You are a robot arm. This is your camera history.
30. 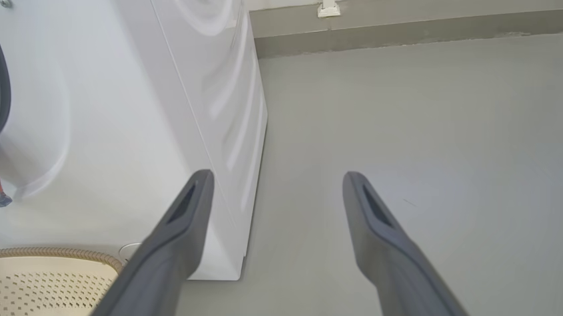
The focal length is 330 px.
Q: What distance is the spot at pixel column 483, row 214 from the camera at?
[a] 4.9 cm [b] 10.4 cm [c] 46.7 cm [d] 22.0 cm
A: [c] 46.7 cm
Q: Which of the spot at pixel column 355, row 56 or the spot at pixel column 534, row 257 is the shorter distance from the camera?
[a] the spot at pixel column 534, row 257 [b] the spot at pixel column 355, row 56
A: [a] the spot at pixel column 534, row 257
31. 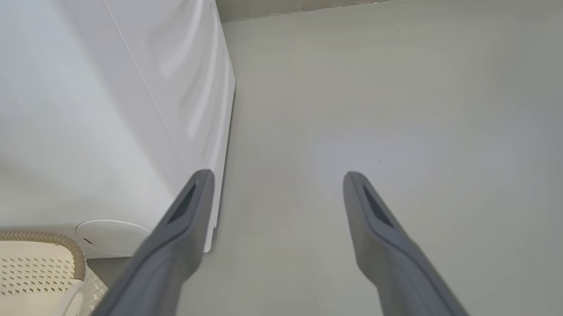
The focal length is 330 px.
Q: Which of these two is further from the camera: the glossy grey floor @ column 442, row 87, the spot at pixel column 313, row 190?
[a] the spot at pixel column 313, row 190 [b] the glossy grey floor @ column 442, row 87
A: [b] the glossy grey floor @ column 442, row 87
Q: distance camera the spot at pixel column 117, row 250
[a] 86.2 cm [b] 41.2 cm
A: [b] 41.2 cm
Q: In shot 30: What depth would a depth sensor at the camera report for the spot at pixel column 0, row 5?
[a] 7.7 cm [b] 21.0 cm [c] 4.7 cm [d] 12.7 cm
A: [b] 21.0 cm
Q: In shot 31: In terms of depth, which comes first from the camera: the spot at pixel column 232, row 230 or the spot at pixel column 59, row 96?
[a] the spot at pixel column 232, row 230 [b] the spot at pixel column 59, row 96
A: [b] the spot at pixel column 59, row 96
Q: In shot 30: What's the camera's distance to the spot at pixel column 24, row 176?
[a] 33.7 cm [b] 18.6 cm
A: [a] 33.7 cm
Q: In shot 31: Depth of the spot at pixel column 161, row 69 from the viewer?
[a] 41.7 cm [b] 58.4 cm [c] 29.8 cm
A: [c] 29.8 cm
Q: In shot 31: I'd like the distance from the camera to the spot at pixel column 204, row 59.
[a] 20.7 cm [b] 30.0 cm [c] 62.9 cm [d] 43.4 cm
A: [d] 43.4 cm
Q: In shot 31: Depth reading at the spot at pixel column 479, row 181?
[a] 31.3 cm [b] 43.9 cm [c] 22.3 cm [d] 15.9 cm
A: [b] 43.9 cm
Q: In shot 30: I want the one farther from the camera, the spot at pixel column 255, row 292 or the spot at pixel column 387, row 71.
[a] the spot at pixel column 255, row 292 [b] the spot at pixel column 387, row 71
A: [b] the spot at pixel column 387, row 71
